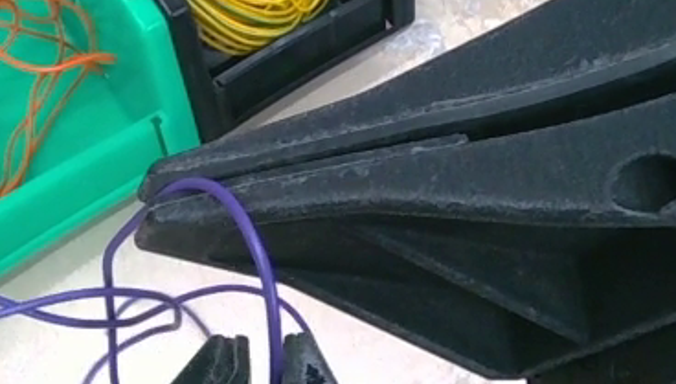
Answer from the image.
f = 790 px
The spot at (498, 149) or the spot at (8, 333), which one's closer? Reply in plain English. The spot at (498, 149).
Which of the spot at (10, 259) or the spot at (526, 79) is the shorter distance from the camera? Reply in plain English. Going with the spot at (526, 79).
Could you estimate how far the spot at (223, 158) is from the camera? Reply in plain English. It's roughly 12.8 centimeters from the lens.
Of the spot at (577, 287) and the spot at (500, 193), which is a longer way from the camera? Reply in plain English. The spot at (577, 287), I'd say.
